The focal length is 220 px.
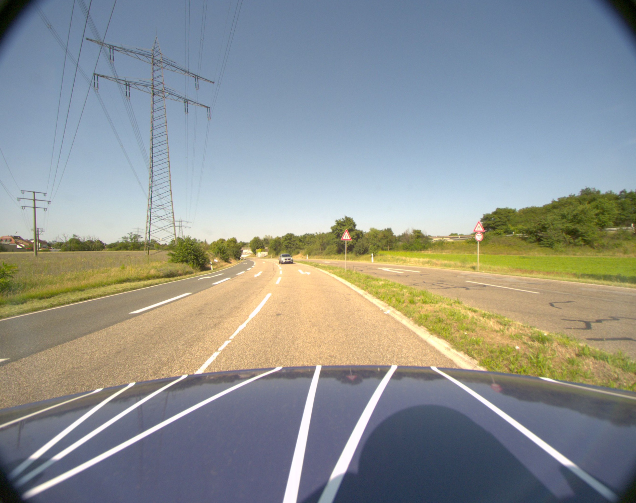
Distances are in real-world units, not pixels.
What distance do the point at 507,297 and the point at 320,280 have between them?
27.3ft

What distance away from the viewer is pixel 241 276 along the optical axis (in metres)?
17.5

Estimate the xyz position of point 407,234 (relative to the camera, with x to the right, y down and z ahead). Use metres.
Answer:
(26.69, -5.94, 67.86)

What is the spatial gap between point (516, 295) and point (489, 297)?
3.48 feet

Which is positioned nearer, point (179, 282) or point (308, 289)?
point (308, 289)

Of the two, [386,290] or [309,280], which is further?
[309,280]

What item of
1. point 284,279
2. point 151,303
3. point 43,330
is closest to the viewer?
point 43,330

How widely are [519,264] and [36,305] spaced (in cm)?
3376

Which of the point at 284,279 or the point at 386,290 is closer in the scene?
the point at 386,290

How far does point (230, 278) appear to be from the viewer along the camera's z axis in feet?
53.3

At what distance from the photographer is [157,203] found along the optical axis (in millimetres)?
52465

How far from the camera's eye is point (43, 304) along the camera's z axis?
27.7 feet

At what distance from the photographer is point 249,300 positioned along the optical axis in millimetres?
8085

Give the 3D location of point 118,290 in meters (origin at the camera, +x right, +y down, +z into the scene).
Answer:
(-9.99, 1.82, 11.10)

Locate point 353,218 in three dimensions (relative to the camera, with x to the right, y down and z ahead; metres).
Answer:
(7.28, -7.63, 47.85)

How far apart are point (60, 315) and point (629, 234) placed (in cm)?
6544

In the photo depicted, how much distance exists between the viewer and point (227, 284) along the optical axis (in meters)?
12.9

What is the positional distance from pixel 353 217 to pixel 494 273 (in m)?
35.9

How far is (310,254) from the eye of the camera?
65.3m

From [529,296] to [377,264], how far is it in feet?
63.0

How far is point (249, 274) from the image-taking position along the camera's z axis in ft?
59.9

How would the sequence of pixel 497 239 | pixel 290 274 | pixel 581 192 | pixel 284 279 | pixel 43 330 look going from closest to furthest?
pixel 43 330 → pixel 284 279 → pixel 290 274 → pixel 497 239 → pixel 581 192

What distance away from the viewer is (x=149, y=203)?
170ft
